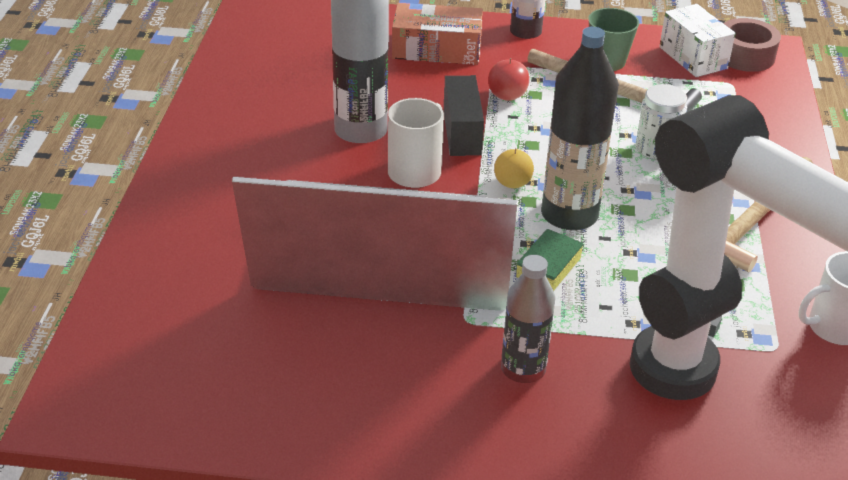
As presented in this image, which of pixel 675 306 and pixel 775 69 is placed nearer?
pixel 675 306

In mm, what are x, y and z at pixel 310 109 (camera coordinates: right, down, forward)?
(-191, -219, 2022)

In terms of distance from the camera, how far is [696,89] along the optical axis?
6.725 feet

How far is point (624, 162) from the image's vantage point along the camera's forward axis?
1928 millimetres

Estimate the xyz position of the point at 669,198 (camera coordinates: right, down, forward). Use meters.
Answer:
(0.379, -0.064, 1.858)

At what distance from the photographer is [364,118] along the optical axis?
192.1 cm

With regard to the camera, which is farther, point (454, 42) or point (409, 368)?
point (454, 42)

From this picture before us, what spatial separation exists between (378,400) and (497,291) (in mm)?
227

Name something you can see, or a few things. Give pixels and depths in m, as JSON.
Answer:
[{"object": "sponge", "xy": [556, 255], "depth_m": 1.701}, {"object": "jar", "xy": [657, 113], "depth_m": 1.878}]

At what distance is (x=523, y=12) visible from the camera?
7.168ft

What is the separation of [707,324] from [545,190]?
38.4 cm

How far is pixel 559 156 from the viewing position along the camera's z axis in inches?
67.75

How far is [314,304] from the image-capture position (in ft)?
5.435

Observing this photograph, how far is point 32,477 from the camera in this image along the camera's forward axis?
257.9 centimetres

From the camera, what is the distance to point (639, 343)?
5.128 feet

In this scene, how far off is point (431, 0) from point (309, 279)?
2.736 metres

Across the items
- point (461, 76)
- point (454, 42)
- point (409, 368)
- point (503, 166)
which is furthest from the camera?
point (454, 42)

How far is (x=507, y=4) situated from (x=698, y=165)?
2987 mm
